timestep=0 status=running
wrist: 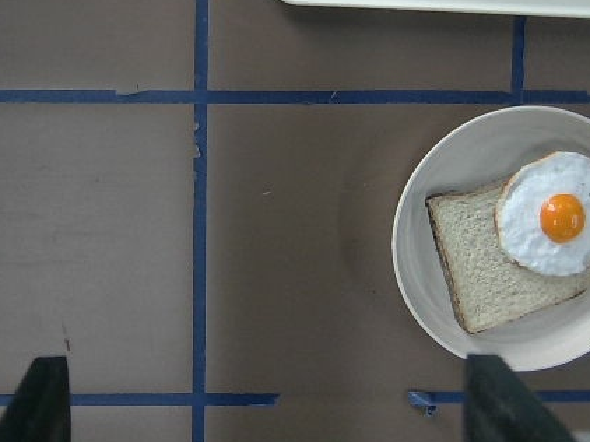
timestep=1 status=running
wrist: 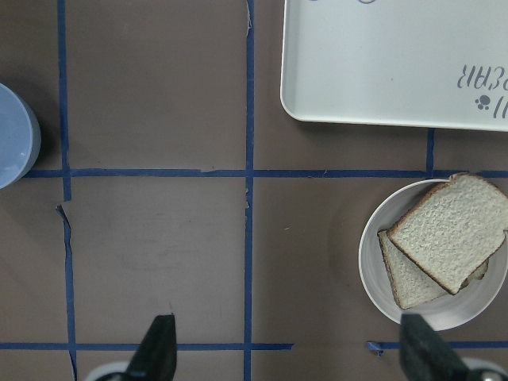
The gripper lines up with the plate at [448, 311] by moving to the right.
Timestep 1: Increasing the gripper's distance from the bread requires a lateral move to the left.
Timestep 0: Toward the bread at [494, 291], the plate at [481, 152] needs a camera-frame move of 0.9 cm to the right, 10.5 cm down and 0.0 cm back.
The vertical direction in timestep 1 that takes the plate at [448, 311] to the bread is up.
